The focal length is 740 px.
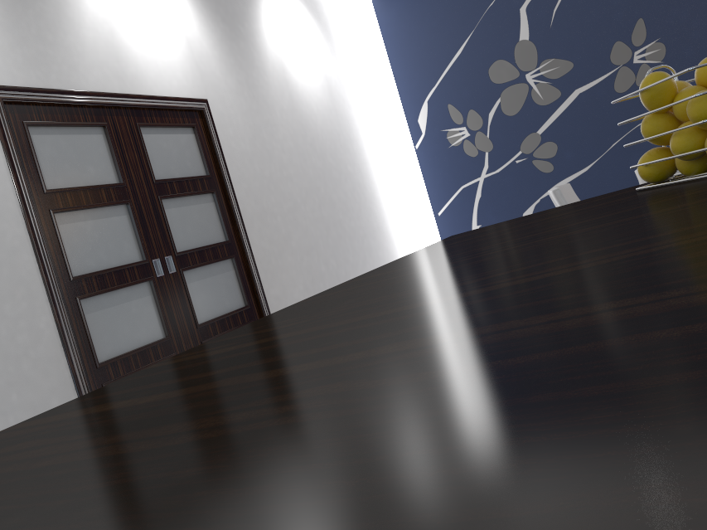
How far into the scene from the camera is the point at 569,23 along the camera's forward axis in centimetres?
671

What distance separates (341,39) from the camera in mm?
7296

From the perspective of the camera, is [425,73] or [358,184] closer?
[358,184]

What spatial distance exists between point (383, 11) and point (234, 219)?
3534mm

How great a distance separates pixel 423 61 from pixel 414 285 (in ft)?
23.0

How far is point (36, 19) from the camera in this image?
12.4 feet

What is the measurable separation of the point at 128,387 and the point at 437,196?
7.09 m

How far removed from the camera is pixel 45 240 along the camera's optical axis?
3.50 metres

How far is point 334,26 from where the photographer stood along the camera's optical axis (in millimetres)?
7222

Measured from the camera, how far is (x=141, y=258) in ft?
13.5

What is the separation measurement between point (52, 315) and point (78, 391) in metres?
0.38

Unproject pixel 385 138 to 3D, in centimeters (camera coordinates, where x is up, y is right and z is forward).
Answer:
(134, 34, 772)

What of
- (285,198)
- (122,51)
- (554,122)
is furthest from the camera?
(554,122)

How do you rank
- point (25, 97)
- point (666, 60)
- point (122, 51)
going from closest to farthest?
point (25, 97)
point (122, 51)
point (666, 60)

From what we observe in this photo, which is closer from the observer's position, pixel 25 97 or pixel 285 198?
pixel 25 97

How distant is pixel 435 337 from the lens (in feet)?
1.22

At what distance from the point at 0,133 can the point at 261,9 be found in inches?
122

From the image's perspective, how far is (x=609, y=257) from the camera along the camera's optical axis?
18.9 inches

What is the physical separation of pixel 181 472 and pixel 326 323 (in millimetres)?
319

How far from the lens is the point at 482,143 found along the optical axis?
23.7 ft

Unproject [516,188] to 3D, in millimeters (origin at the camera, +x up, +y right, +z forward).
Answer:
(744, 1591, 7163)

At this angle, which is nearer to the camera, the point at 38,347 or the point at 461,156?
the point at 38,347

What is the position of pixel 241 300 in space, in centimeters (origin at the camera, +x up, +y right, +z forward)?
(-24, -74, 486)
